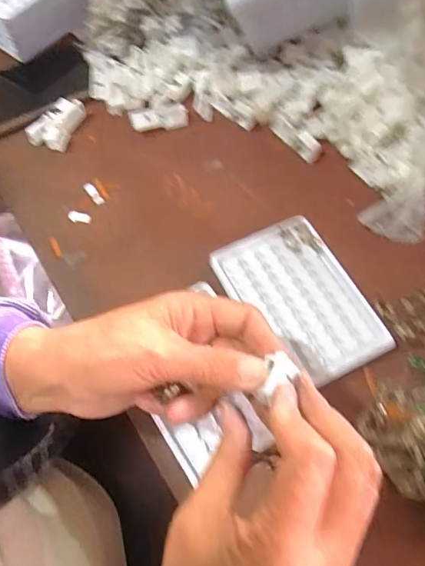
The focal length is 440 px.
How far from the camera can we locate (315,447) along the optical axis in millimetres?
193

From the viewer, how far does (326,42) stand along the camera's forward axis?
0.483 m

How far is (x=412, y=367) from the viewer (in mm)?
344

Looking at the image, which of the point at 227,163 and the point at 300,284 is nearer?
the point at 300,284

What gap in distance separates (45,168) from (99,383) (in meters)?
0.276

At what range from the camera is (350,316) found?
35.8 centimetres

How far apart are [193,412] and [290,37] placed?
1.398 feet

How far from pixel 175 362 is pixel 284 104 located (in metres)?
0.323

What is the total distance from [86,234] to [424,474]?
0.328 metres

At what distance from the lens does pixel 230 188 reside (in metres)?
0.424

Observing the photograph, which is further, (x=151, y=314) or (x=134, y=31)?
(x=134, y=31)

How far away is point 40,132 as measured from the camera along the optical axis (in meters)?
0.435

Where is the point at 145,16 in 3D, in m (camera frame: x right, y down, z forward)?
(-0.072, -0.286, 0.467)

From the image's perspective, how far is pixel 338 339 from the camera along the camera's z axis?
1.143 ft

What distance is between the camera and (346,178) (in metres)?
0.429

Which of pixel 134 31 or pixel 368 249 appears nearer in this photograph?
pixel 368 249

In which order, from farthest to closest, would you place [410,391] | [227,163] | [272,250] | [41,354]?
[227,163] > [272,250] > [410,391] > [41,354]

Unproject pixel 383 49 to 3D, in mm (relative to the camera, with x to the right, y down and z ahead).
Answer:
(169, -231, 436)

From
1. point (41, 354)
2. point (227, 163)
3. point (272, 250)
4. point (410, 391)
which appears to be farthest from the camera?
point (227, 163)

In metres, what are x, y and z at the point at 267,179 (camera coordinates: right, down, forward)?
(0.054, -0.101, 0.431)

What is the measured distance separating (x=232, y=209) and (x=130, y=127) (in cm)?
13.7

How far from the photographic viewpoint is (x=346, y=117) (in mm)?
434

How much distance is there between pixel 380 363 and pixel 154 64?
0.375 meters
